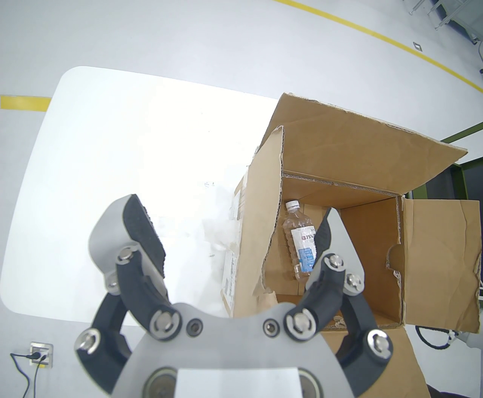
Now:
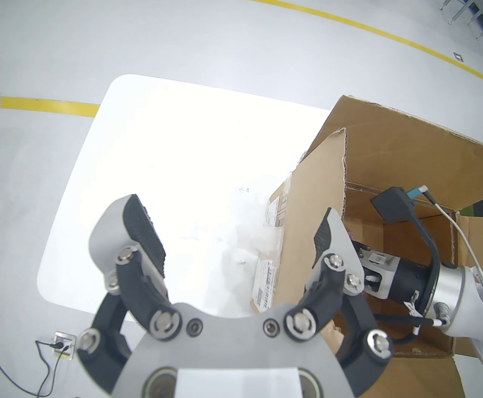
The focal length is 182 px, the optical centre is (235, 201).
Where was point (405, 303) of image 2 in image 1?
hidden
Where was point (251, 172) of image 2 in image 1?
[216, 166]
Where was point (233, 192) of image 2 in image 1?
[198, 186]
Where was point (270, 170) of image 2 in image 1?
[234, 163]
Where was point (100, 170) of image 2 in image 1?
[54, 172]
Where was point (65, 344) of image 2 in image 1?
[42, 354]
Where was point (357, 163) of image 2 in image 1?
[306, 156]
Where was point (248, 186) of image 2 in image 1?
[213, 180]
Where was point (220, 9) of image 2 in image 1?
out of view
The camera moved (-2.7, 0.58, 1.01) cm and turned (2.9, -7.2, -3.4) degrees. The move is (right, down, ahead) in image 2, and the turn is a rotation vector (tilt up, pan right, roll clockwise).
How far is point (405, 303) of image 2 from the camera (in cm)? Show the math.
In image 1: hidden, so can't triangulate
Depth by eye ≈ 20.0 cm
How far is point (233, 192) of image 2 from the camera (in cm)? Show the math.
In image 1: (198, 186)
Lens distortion: small
With the camera's turn undone = (198, 186) rotated by (-2.9, 7.2, 3.4) degrees = (222, 194)
Parallax in x = 222 − 233 = -11 px
Pixels from centre = 222 − 235 = -13 px
Depth = (focal length × move right − pixels from centre × move ahead) / parallax = (182 × (-2.7) − (-13) × 1.01) / (-11) = (-491.4 − (-13.13)) / (-11) = -478.27 / (-11) = 43.5 cm
